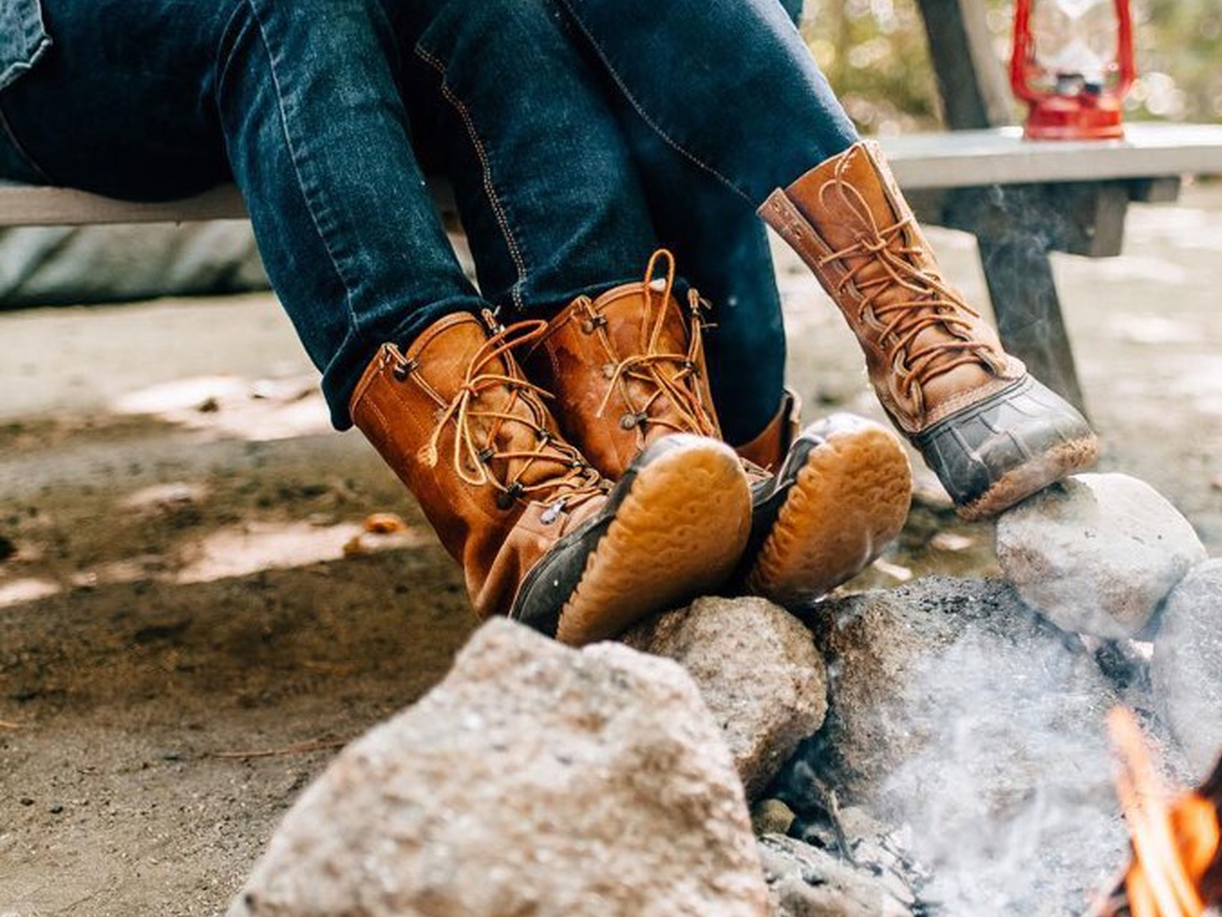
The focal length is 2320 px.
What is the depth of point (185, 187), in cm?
186.6
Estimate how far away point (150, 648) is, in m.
2.037
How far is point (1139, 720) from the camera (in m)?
1.630
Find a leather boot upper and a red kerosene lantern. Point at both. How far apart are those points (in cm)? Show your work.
Leather boot upper: pixel (478, 451), depth ≈ 162.0 cm
Red kerosene lantern: pixel (1072, 31), depth ≈ 243.6 cm
Gap across the image ≈ 66.0 cm
Depth gap = 243.6 − 162.0 = 81.6 cm
Total distance = √(gap across the image² + depth gap²) = √(66.0² + 81.6²) = 105.0 cm
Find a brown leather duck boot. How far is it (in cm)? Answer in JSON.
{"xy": [546, 491], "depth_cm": 160.8}
